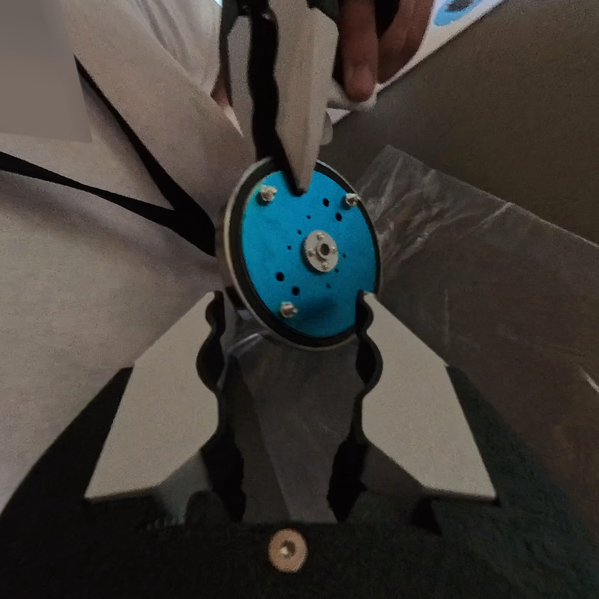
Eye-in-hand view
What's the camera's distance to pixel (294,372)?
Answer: 19.6 centimetres
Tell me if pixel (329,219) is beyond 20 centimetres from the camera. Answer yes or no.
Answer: no
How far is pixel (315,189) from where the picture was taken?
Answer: 16.3 centimetres
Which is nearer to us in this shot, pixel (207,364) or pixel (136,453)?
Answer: pixel (136,453)
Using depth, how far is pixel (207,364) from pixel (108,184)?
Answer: 18.0 centimetres
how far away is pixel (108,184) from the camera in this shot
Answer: 21.6 centimetres
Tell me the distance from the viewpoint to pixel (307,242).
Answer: 15.3 centimetres
